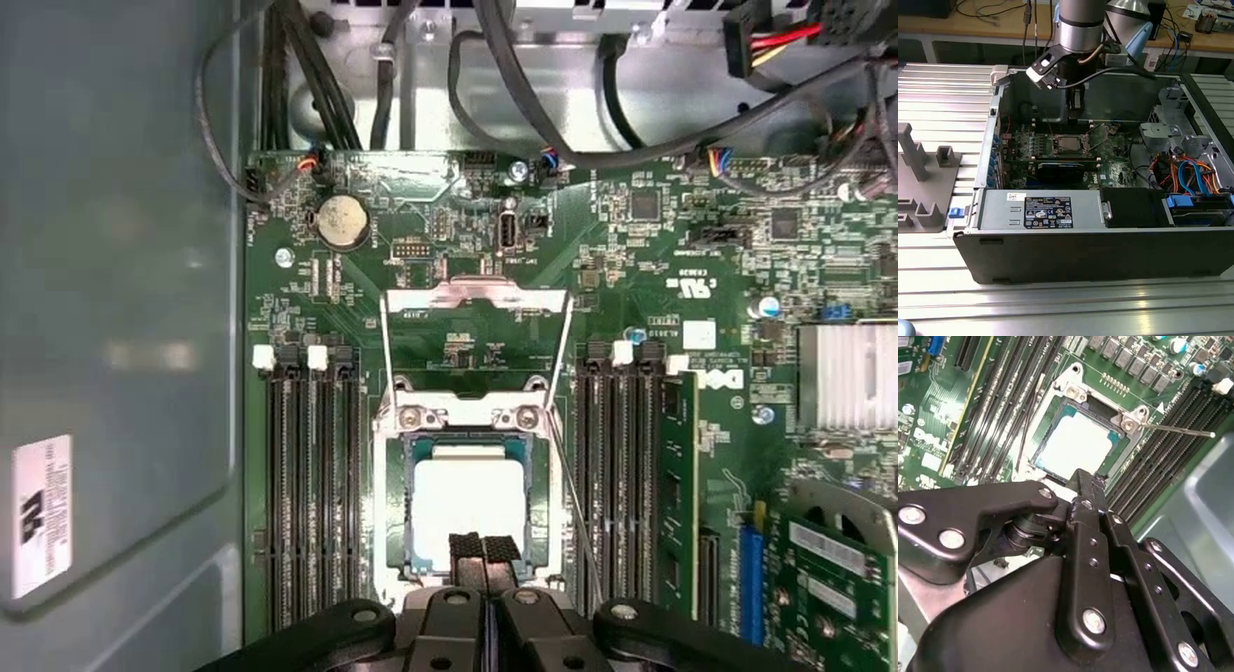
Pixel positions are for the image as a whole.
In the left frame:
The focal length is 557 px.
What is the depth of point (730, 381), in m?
0.23
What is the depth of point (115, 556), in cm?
14.2
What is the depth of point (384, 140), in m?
0.24
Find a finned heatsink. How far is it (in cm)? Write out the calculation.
Location: (849, 370)
Opposite edges: (847, 323), (847, 430)
Size in the image = 430 - 323 = 107 px
True size ≈ 4.2 cm
Depth = focal length * true size / size in the image = 557 * 4.2 / 107 = 21.9 cm
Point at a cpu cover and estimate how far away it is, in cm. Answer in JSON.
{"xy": [479, 284], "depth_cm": 22.4}
